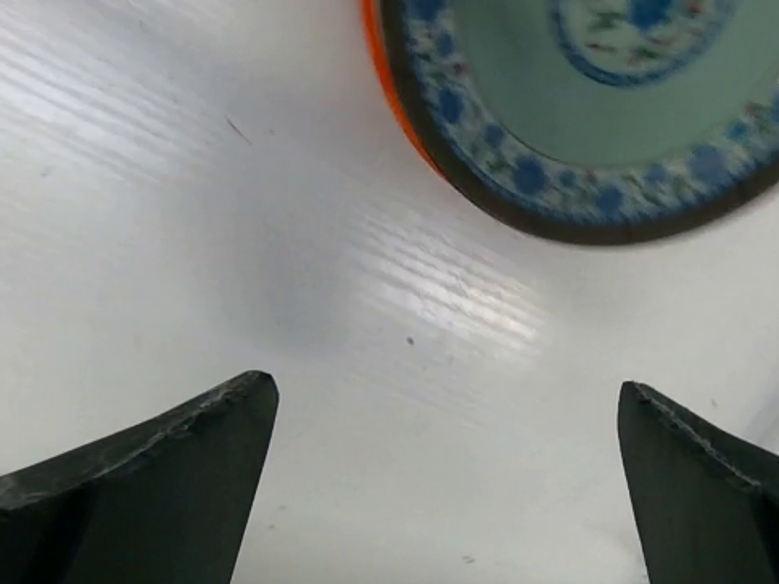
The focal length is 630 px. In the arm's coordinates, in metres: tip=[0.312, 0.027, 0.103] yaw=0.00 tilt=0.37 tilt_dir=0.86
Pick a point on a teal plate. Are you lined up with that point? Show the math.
Teal plate: at (609, 86)
Spot straight below the gripper: (391, 228)
Gap right in the picture ≈ 0.066 m
Gap up in the picture ≈ 0.049 m
Picture right, in the arm's axes = (cos(yaw), sin(yaw)) = (cos(0.00), sin(0.00)) = (1.000, 0.000)
Picture up, in the arm's axes = (-sin(yaw), cos(yaw)) = (0.000, 1.000)
Move = gap right * picture right + gap up * picture up = 0.066 * (1.000, 0.000) + 0.049 * (0.000, 1.000) = (0.066, 0.049) m
Target = tip + move = (0.312, 0.027) + (0.066, 0.049) = (0.378, 0.076) m
Length of the move = sqrt(0.066^2 + 0.049^2) = 0.082 m
Lined up (within 0.02 m)? 0.082 >= 0.02, so no
